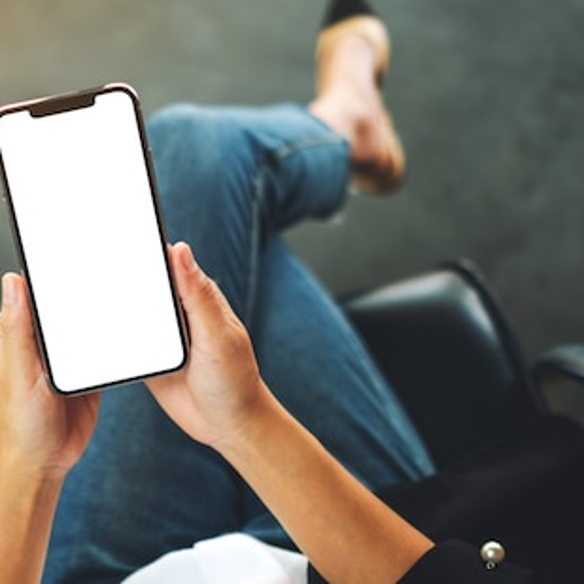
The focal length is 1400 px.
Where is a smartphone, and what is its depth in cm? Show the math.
Location: (89, 239)
Endpoints: (59, 95), (123, 382)
Size in the image = sqrt((123 - 59)^2 + (382 - 95)^2) = 294 px
Real size ≈ 14.6 cm
Depth = focal length * real size / size in the image = 1400 * 14.6 / 294 = 69.5 cm
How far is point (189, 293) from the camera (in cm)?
66.9
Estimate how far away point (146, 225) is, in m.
0.70
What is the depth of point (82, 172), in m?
0.69
